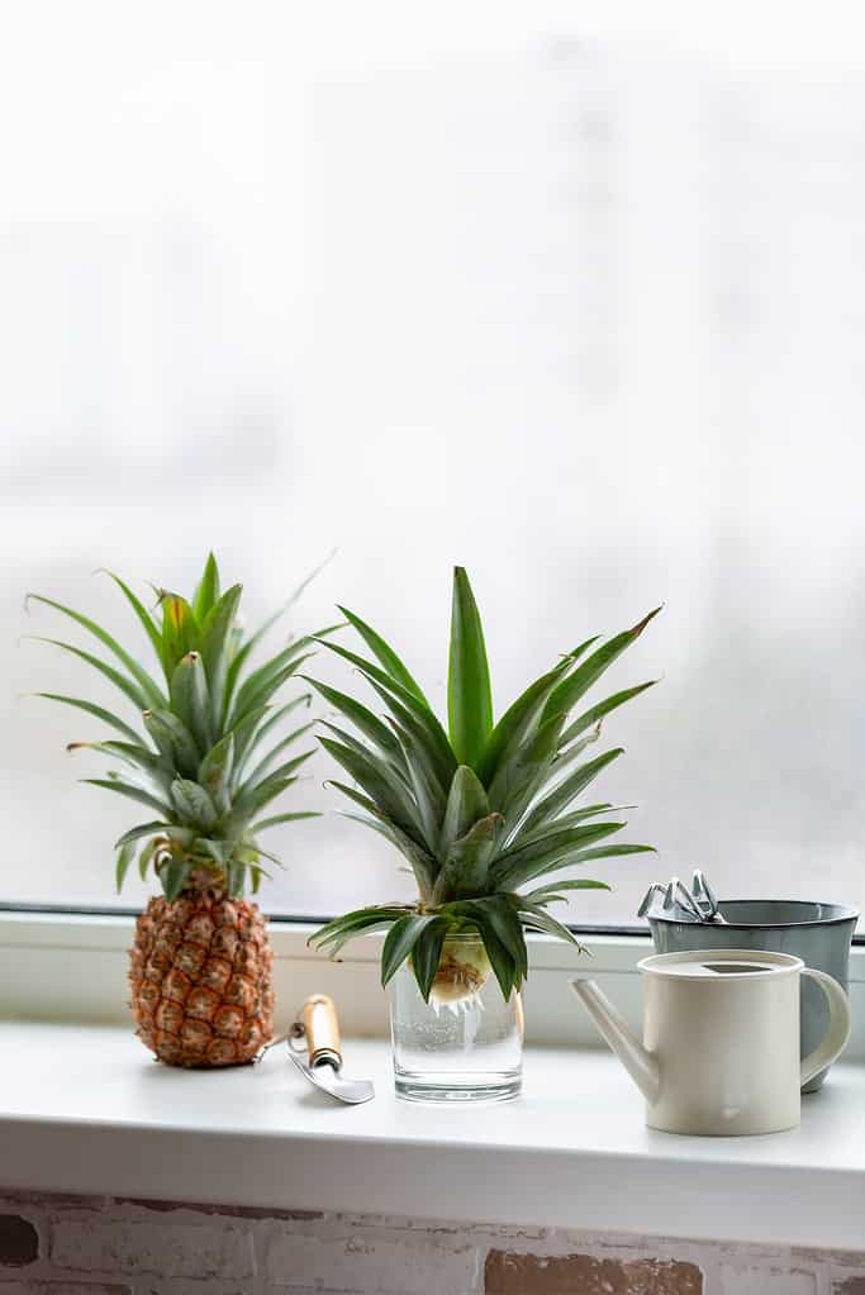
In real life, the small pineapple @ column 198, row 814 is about 0.33m long.
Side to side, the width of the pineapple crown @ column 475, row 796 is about 0.19m.
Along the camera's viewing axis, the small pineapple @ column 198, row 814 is 1.50m out.
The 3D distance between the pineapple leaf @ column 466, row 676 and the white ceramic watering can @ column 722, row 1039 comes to 0.26m.
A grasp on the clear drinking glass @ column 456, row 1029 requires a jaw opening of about 0.08m.
